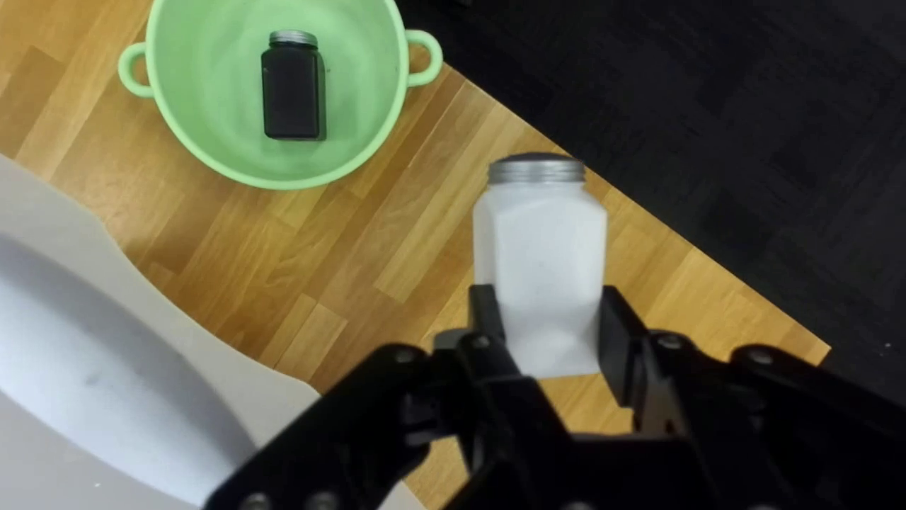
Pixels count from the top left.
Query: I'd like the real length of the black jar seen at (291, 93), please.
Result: 6.9 cm or so.
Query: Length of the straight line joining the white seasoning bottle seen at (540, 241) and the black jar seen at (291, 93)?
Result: It's about 24.5 cm.
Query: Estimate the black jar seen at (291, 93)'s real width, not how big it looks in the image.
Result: About 3.9 cm, judging by the image.
